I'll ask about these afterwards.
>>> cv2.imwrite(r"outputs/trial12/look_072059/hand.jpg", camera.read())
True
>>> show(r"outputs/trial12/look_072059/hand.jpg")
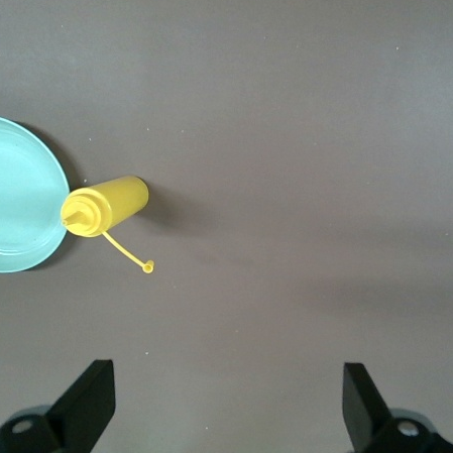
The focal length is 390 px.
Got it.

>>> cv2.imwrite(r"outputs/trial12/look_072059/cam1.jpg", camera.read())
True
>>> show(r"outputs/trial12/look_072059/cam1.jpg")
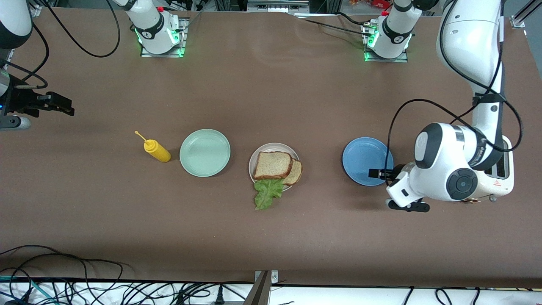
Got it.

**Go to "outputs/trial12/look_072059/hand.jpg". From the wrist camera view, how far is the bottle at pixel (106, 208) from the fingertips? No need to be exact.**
Approximately 26 centimetres.

